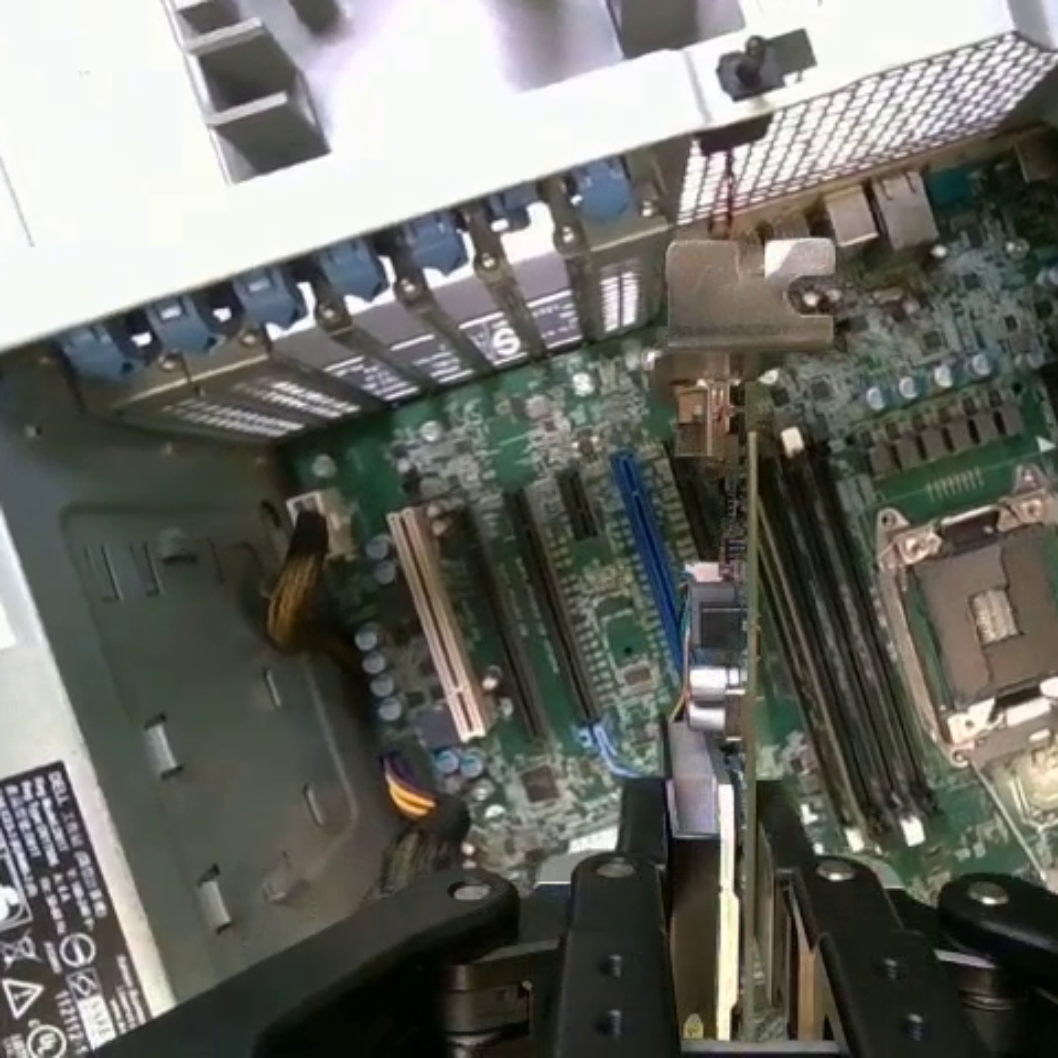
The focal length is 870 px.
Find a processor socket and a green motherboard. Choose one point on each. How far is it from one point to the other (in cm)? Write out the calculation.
Processor socket: at (986, 589), depth: about 32.3 cm
Green motherboard: at (922, 417), depth: about 32.1 cm
Difference across the image: about 6.8 cm
Depth difference = 32.3 - 32.1 = 0.2 cm
Straight-line distance = sqrt(difference across the image^2 + depth difference^2) = sqrt(6.8^2 + 0.2^2) = 6.8 cm
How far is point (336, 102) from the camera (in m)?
0.332
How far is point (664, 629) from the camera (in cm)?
31.8
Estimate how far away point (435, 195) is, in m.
0.168
